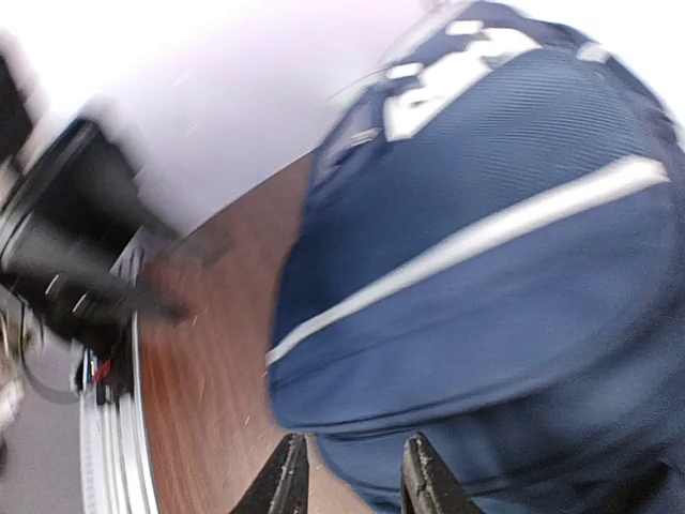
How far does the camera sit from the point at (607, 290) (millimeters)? 89 mm.
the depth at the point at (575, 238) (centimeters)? 10.2 cm.
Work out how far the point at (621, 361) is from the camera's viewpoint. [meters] 0.084 m.
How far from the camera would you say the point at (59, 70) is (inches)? 14.7 in.
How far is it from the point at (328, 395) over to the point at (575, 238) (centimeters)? 12.2 cm.
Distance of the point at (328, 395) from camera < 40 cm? Yes.
